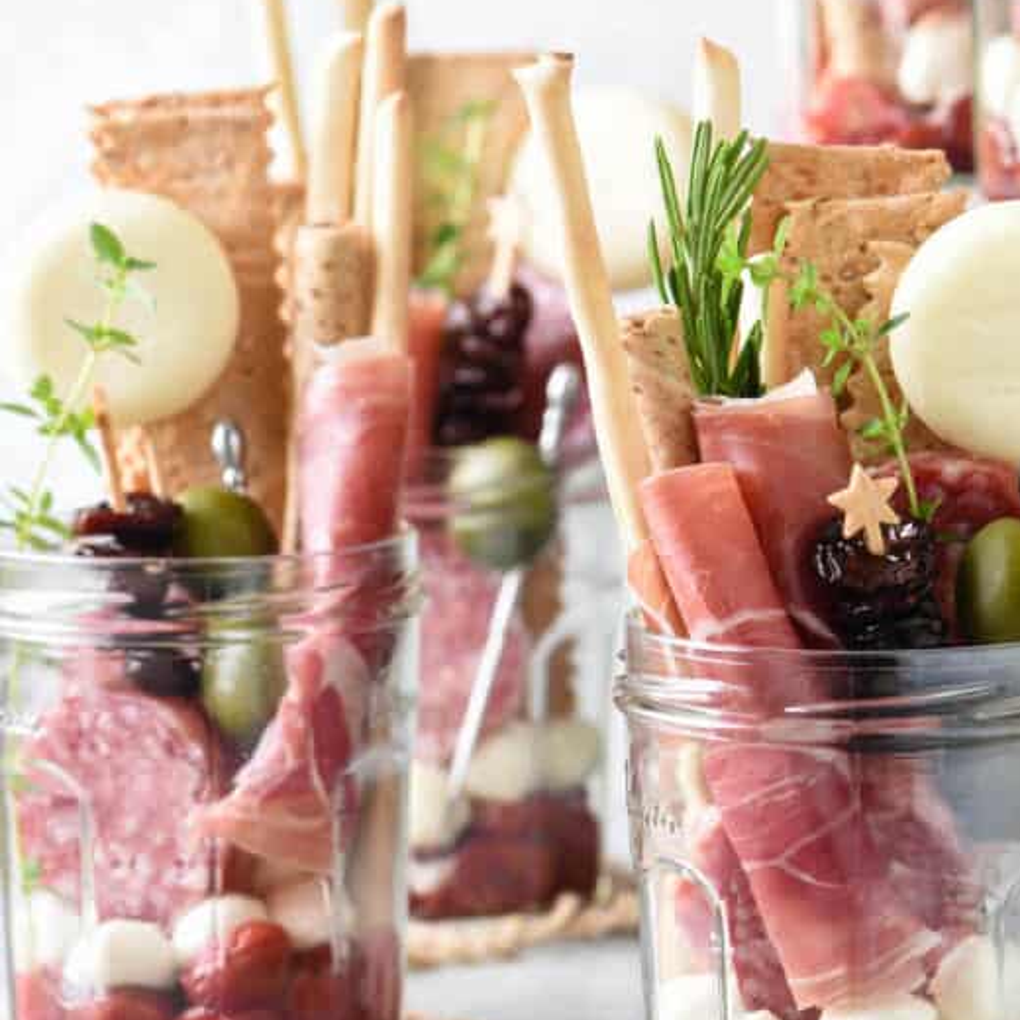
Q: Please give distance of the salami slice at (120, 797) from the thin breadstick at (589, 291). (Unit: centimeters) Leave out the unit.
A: 14.8
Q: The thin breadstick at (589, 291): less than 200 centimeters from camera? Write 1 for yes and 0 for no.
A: 1
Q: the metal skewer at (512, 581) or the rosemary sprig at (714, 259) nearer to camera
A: rosemary sprig
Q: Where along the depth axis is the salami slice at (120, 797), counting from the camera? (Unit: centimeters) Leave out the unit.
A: 92.6
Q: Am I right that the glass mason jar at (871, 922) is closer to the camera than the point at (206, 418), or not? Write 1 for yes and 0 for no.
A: 1
